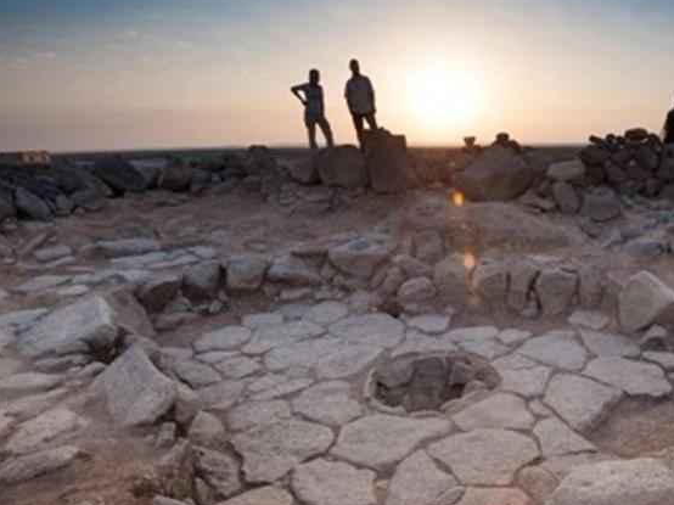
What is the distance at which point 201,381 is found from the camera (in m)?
4.65

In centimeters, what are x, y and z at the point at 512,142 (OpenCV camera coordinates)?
(275, -171, 870)

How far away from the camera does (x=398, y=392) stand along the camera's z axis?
15.3 ft

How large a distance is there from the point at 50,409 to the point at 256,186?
6.76m

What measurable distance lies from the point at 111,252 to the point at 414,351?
4135mm

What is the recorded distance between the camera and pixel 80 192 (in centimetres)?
881

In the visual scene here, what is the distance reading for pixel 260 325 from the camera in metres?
5.72

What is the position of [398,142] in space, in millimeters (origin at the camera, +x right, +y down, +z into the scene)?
(938, -1669, 8524)

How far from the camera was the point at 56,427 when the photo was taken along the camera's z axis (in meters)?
3.18

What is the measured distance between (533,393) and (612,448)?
70 centimetres

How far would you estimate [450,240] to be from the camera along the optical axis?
660 cm

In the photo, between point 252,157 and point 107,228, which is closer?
point 107,228

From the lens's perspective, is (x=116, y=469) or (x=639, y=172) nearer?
(x=116, y=469)

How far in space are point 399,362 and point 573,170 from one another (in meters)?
4.88

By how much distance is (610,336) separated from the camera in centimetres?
492

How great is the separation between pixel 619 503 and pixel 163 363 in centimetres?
349

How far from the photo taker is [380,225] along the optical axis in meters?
7.46

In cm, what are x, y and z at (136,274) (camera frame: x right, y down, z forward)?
(-219, 24, 615)

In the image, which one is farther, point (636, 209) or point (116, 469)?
point (636, 209)

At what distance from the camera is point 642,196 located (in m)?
8.32

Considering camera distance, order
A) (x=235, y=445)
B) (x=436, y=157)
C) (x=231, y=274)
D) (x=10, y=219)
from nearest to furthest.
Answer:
(x=235, y=445), (x=231, y=274), (x=10, y=219), (x=436, y=157)

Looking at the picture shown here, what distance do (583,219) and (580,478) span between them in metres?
5.85

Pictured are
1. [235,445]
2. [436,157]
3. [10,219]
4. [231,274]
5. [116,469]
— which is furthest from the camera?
[436,157]
